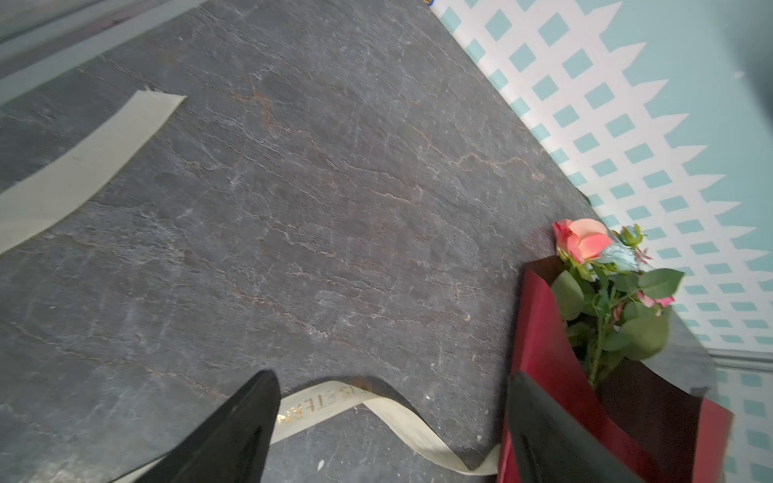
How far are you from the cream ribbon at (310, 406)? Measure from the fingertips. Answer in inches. 6.1 inches
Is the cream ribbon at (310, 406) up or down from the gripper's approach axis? down
